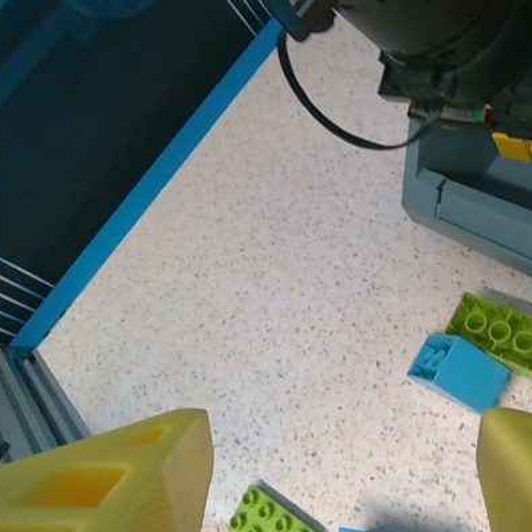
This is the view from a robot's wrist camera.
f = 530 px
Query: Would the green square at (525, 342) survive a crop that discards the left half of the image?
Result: Yes.
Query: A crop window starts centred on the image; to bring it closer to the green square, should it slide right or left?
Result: Right.
